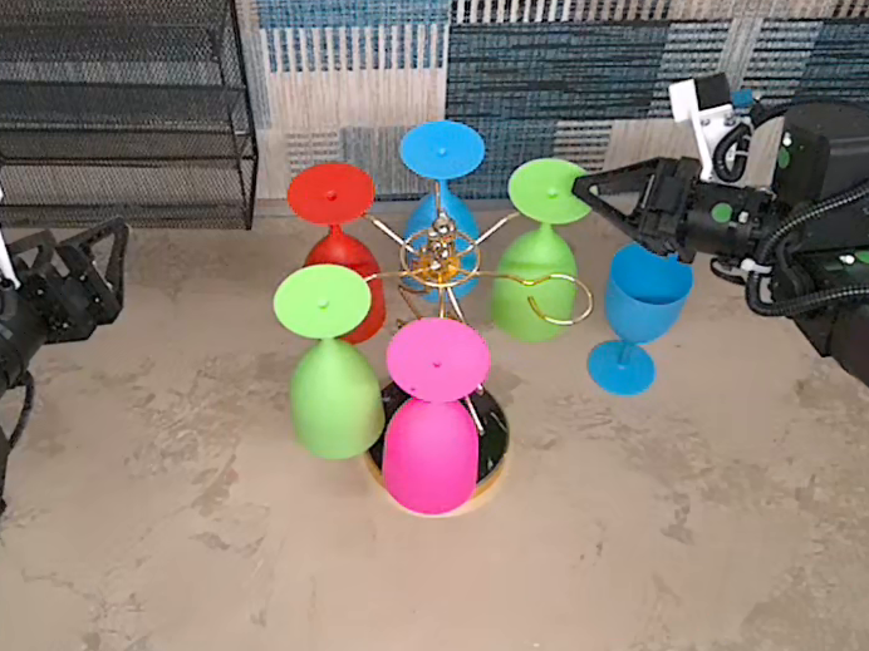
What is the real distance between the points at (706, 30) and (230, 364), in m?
0.66
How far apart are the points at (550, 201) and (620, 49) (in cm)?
37.8
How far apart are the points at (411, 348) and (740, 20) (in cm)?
63.1
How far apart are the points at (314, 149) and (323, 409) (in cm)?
48.0
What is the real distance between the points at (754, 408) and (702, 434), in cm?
6.9
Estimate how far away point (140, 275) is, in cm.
115.8
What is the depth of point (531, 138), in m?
1.20
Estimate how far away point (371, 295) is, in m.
0.74
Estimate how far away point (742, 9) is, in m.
1.06
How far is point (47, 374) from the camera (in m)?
1.08
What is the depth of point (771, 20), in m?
1.07
